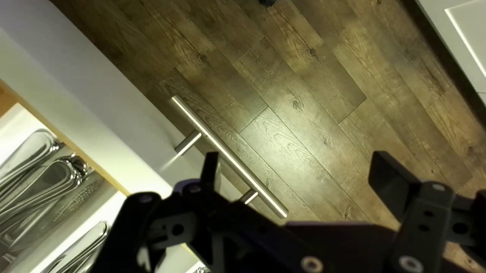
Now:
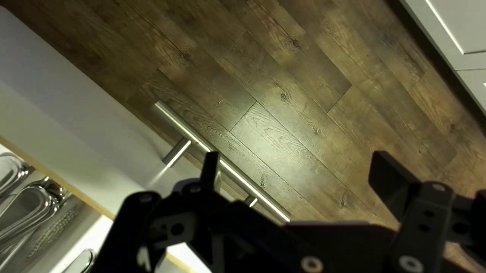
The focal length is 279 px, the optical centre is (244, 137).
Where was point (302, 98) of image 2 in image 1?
[314, 107]
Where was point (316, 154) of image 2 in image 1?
[323, 163]
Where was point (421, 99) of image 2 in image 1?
[438, 118]
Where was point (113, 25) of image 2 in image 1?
[136, 23]
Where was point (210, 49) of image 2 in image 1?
[227, 52]
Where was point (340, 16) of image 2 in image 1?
[360, 28]
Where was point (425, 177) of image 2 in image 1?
hidden
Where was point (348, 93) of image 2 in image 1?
[362, 106]
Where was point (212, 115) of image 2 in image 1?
[223, 116]
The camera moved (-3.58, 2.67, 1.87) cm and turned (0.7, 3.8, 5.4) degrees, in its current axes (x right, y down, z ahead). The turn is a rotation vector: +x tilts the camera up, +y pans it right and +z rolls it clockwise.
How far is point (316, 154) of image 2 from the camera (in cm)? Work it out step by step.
In image 1: (323, 163)
Lens distortion: small
With the camera's turn undone = (323, 163) rotated by (-0.7, -3.8, -5.4) degrees = (306, 159)
Disparity in x = 306 - 316 = -10 px
Pixels from centre = 306 - 244 = 62 px
Depth = (focal length · move right - pixels from centre · move ahead) / disparity = (279 · (-3.58) - 62 · 1.87) / (-10) = (-998.82 - 115.94) / (-10) = -1114.76 / (-10) = 111.5 cm
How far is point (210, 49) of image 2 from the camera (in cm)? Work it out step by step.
In image 1: (227, 52)
Lens distortion: small
With the camera's turn undone = (227, 52) rotated by (-0.7, -3.8, -5.4) degrees = (201, 58)
Disparity in x = 201 - 210 = -9 px, too small to triangulate
Depth ≈ 95.7 cm
